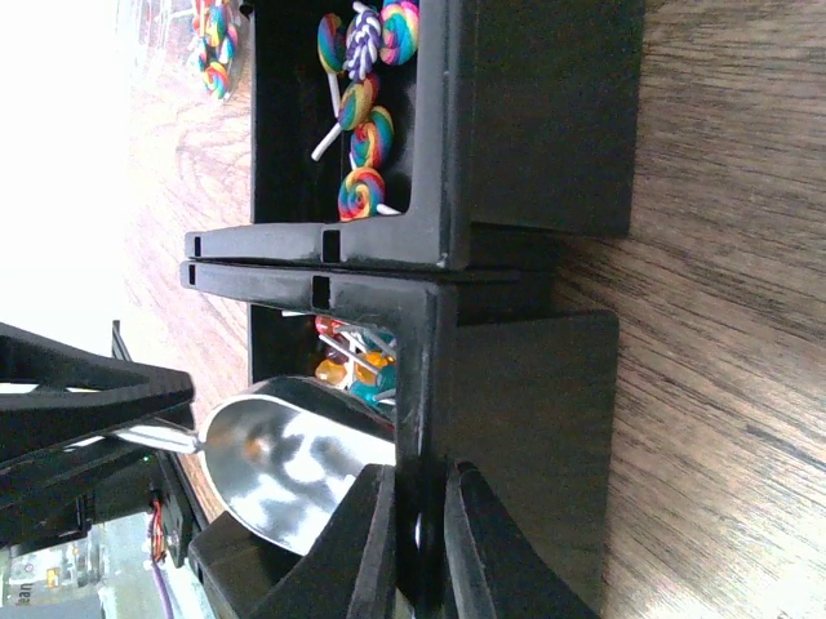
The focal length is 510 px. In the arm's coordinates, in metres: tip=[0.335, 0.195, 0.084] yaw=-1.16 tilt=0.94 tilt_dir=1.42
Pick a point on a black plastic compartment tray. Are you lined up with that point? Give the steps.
Black plastic compartment tray: at (511, 106)
Where the gripper would land, going straight down: (521, 460)
Gap right in the picture ≈ 0.009 m
Gap up in the picture ≈ 0.074 m
Picture right, in the arm's axes = (cos(yaw), sin(yaw)) = (cos(-1.16), sin(-1.16)) = (0.399, -0.917)
Picture up, in the arm's axes = (-sin(yaw), cos(yaw)) = (0.917, 0.399)
Move = gap right × picture right + gap up × picture up = 0.009 × (0.399, -0.917) + 0.074 × (0.917, 0.399) = (0.071, 0.021) m
New position = tip + move = (0.335, 0.195) + (0.071, 0.021) = (0.406, 0.216) m
Distance to move = √(0.071² + 0.021²) = 0.074 m
Lined up (within 0.02 m)? 0.074 ≥ 0.02, so no
